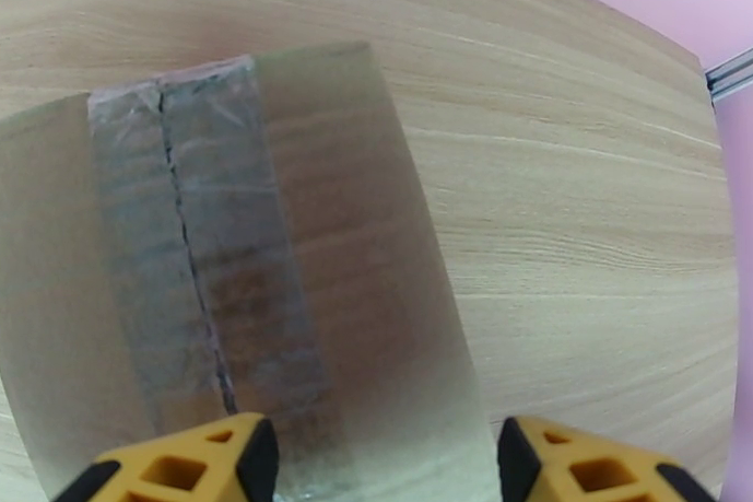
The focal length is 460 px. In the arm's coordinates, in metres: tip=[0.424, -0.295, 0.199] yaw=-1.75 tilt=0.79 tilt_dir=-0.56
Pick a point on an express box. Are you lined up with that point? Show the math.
Express box: pixel (213, 253)
Going straight down, the gripper lands at: (359, 414)
Error right in the picture ≈ -0.039 m
Error up in the picture ≈ 0.041 m
Picture right, in the arm's axes = (cos(yaw), sin(yaw)) = (cos(-1.75), sin(-1.75)) = (-0.178, -0.984)
Picture up, in the arm's axes = (-sin(yaw), cos(yaw)) = (0.984, -0.178)
Move = error right × picture right + error up × picture up = -0.039 × (-0.178, -0.984) + 0.041 × (0.984, -0.178) = (0.047, 0.031) m
New position = tip + move = (0.424, -0.295) + (0.047, 0.031) = (0.471, -0.264) m
Distance to move = √(0.047² + 0.031²) = 0.056 m
Lined up (within 0.02 m)? 0.056 ≥ 0.02, so no
